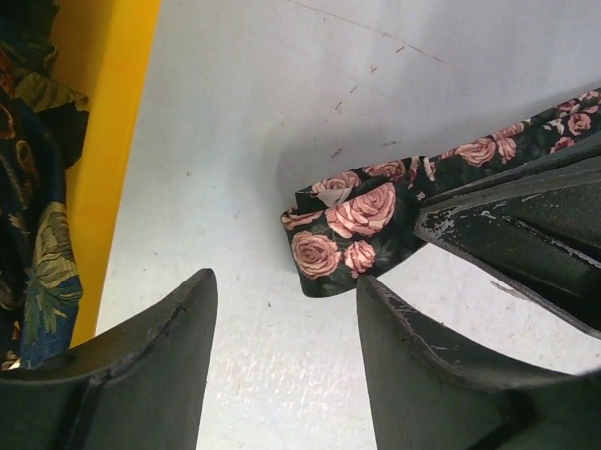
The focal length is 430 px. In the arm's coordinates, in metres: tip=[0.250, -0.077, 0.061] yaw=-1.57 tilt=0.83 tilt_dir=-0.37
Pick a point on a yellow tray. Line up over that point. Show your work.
Yellow tray: at (86, 39)
Going straight down, the gripper lands at: (241, 258)
Offset right in the picture ≈ -0.060 m
Offset up in the picture ≈ 0.086 m
Picture right, in the arm's axes = (cos(yaw), sin(yaw)) = (cos(-1.57), sin(-1.57)) = (0.001, -1.000)
Picture up, in the arm's axes = (-sin(yaw), cos(yaw)) = (1.000, 0.001)
Move = offset right × picture right + offset up × picture up = -0.060 × (0.001, -1.000) + 0.086 × (1.000, 0.001) = (0.086, 0.060) m
New position = tip + move = (0.250, -0.077) + (0.086, 0.060) = (0.336, -0.017) m
Distance to move = √(0.086² + 0.060²) = 0.105 m
Lined up before moving (within 0.02 m)? 0.105 ≥ 0.02, so no
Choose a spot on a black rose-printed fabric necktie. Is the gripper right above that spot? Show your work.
Black rose-printed fabric necktie: at (349, 222)
Going straight down, the gripper lands at: (241, 258)
Offset right in the picture ≈ 0.035 m
Offset up in the picture ≈ 0.019 m
Picture right, in the arm's axes = (cos(yaw), sin(yaw)) = (cos(-1.57), sin(-1.57)) = (0.001, -1.000)
Picture up, in the arm's axes = (-sin(yaw), cos(yaw)) = (1.000, 0.001)
Move = offset right × picture right + offset up × picture up = 0.035 × (0.001, -1.000) + 0.019 × (1.000, 0.001) = (0.019, -0.035) m
New position = tip + move = (0.250, -0.077) + (0.019, -0.035) = (0.269, -0.112) m
Distance to move = √(0.019² + (-0.035)²) = 0.040 m
Lined up (within 0.02 m)? 0.040 ≥ 0.02, so no
